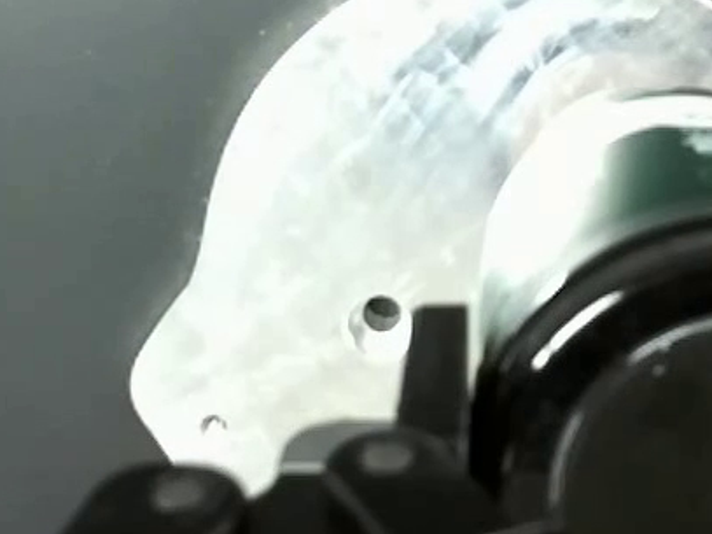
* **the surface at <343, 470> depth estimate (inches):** 4.7
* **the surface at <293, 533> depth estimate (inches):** 4.7
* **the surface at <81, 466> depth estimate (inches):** 13.2
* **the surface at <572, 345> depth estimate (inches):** 5.5
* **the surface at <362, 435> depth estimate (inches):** 4.9
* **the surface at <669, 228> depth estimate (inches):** 5.6
